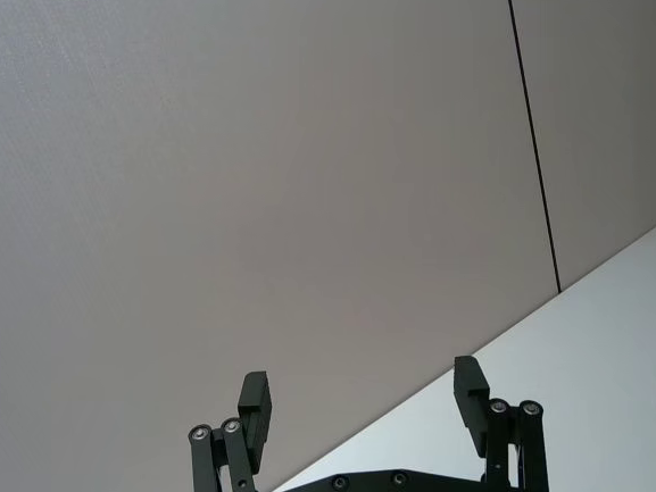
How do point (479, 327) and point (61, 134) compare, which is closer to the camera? point (61, 134)
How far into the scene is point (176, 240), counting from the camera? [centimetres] 31.3
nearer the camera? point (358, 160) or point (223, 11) point (223, 11)
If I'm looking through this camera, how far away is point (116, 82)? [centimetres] 28.0
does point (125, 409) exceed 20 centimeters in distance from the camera Yes.
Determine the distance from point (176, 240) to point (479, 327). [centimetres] 30.9
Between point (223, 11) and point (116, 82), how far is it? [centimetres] 8.6
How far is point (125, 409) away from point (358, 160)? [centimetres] 25.1
